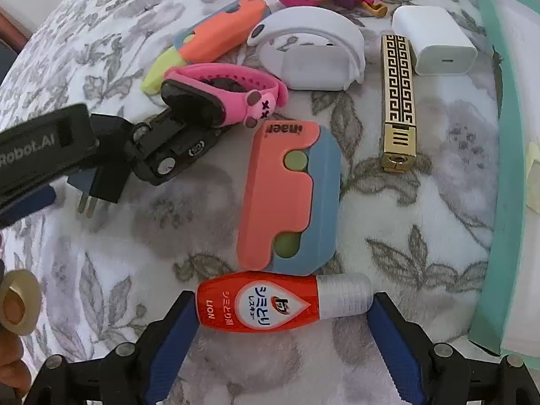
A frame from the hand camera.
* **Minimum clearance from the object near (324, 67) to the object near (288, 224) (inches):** 1.2
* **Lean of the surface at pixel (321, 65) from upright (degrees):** 89
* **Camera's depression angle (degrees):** 71
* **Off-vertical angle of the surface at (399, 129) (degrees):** 87
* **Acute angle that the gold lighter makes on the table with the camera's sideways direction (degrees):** 80
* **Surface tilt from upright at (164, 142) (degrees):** 73
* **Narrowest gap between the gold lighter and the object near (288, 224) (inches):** 0.8
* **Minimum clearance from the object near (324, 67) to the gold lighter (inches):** 0.4
